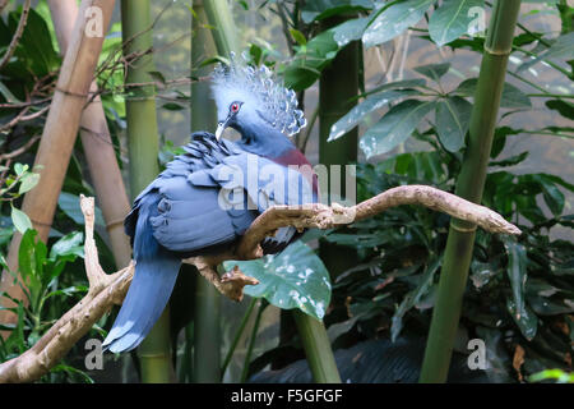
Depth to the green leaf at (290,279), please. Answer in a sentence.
It's roughly 2.11 m from the lens.

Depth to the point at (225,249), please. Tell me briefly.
1.54 m or so.

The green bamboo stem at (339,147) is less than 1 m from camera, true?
nope

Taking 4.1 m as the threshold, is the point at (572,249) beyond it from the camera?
nope

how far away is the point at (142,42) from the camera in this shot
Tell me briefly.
Around 2.16 m.

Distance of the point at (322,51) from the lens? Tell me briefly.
2.21 m from the camera.

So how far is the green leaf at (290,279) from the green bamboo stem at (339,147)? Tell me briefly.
Just about 0.44 m.

